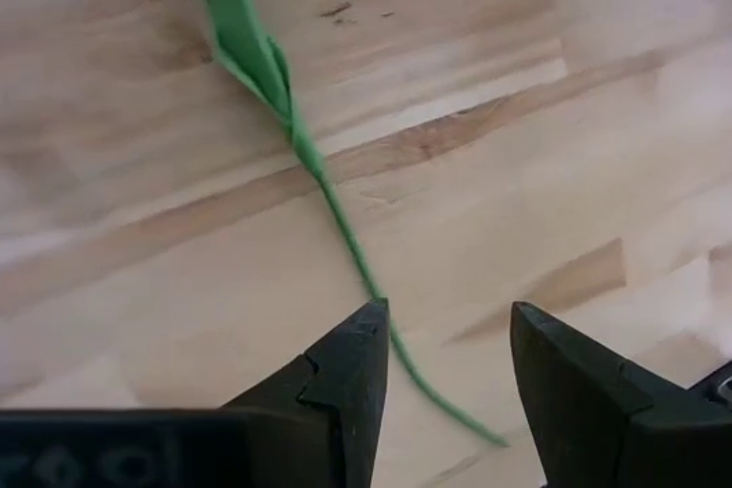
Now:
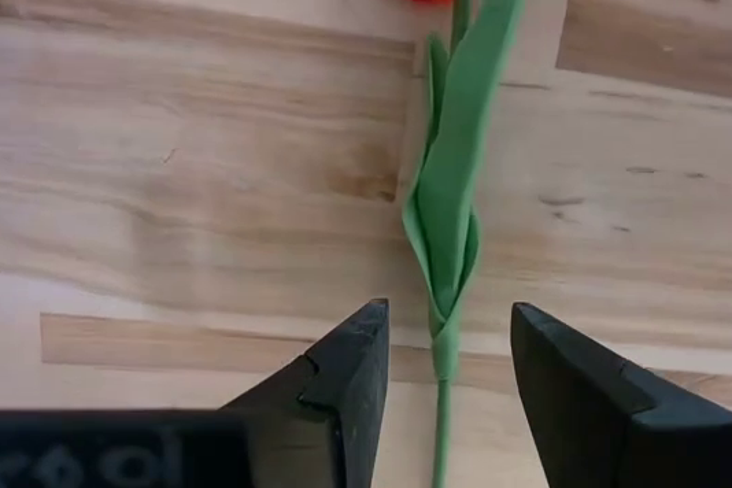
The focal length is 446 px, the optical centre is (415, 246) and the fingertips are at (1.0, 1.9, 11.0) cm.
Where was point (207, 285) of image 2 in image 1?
[103, 191]
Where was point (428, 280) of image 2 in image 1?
[265, 100]
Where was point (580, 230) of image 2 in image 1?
[360, 27]
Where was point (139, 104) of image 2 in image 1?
out of view
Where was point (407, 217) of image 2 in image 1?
[228, 63]
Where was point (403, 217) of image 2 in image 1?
[224, 62]
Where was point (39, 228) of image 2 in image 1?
out of view
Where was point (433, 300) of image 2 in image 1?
[276, 112]
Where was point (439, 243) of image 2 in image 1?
[257, 68]
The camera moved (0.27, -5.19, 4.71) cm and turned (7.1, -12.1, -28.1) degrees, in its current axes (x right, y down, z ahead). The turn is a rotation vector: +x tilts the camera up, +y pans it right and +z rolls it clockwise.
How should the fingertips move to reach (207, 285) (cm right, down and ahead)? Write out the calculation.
Match in image 1: (103, 191)
Lens distortion: small
Without the rotation = (103, 191) rotated by (-7.1, 12.1, 28.1) degrees = (269, 146)
Disparity in y = 146 - 285 = -139 px
Pixels from centre = 146 - 246 = -100 px
Depth = (focal length * move down - pixels from centre * move ahead) / disparity = (446 * (-5.19) - (-100) * 4.71) / (-139) = (-2314.74 - (-471)) / (-139) = -1843.74 / (-139) = 13.3 cm
Right of the camera = (x - centre x) * depth / focal length = (207 - 415) * 13.3 / 446 = -6.2 cm
Down from the camera = (y - centre y) * depth / focal length = (285 - 246) * 13.3 / 446 = 1.2 cm
Offset = (right, down, depth) - fingertips = (-6.2, 1.2, 13.3) - (1.0, 1.9, 11.0) = (-7.2, -0.7, 2.3) cm
Between the fingers? no
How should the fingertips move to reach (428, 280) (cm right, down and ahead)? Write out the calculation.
Match in image 1: (265, 100)
Lens distortion: small
Without the rotation = (265, 100) rotated by (-7.1, 12.1, 28.1) degrees = (431, 133)
Disparity in y = 133 - 280 = -147 px
Pixels from centre = 133 - 246 = -113 px
Depth = (focal length * move down - pixels from centre * move ahead) / disparity = (446 * (-5.19) - (-113) * 4.71) / (-147) = (-2314.74 - (-532.23)) / (-147) = -1782.51 / (-147) = 12.1 cm
Right of the camera = (x - centre x) * depth / focal length = (428 - 415) * 12.1 / 446 = 0.4 cm
Down from the camera = (y - centre y) * depth / focal length = (280 - 246) * 12.1 / 446 = 0.9 cm
Offset = (right, down, depth) - fingertips = (0.4, 0.9, 12.1) - (1.0, 1.9, 11.0) = (-0.6, -1.0, 1.1) cm
Between the fingers? maybe
